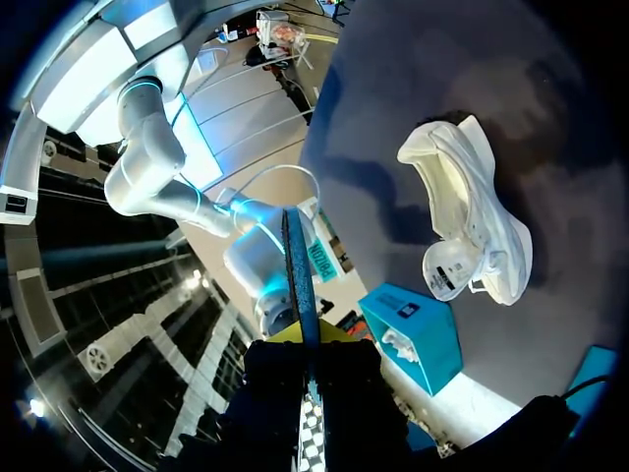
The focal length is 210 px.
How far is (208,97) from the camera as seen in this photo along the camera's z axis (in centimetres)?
182.0

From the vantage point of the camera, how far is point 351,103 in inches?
15.14

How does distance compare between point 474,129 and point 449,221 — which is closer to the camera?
point 474,129

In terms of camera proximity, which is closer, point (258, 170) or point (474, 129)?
point (474, 129)

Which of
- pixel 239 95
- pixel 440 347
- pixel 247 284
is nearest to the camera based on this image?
pixel 247 284

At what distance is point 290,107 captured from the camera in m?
2.133

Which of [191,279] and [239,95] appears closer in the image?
[239,95]

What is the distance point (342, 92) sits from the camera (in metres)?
0.383

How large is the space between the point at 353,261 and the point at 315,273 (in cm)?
86.2

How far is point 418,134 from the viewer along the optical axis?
18.9cm

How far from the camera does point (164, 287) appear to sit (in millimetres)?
4771

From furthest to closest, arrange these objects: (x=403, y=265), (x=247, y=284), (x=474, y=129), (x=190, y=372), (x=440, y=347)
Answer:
(x=190, y=372) → (x=403, y=265) → (x=440, y=347) → (x=247, y=284) → (x=474, y=129)

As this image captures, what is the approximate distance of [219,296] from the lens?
6.788 metres

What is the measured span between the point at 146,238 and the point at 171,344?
322.5 cm

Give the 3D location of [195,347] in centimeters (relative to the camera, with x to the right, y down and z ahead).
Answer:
(-340.9, 308.4, 473.4)

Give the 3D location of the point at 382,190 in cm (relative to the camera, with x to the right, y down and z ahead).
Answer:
(17.3, -12.6, 48.6)

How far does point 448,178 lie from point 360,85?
257 millimetres

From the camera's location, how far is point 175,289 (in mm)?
5217

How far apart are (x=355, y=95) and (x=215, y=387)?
6.837m

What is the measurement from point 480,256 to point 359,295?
265.4cm

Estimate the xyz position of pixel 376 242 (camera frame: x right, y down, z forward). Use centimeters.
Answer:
(21.4, 0.5, 67.4)

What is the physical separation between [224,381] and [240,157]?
21.332ft

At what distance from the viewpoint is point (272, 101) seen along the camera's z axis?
6.778ft
